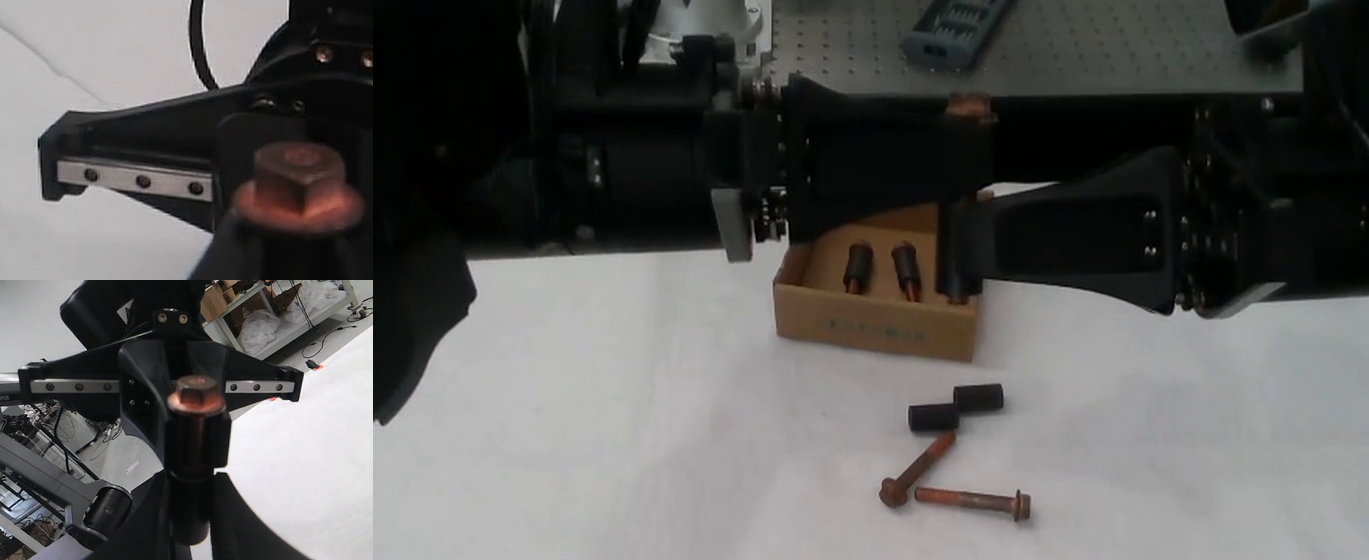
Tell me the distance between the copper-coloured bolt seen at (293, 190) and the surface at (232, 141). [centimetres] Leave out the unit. 5.9
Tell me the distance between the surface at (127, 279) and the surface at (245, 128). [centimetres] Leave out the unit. 44.8
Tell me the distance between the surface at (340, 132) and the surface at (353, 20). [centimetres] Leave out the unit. 3.9
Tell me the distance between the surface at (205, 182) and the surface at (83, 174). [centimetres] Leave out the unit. 3.3
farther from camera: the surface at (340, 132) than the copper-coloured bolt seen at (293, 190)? yes
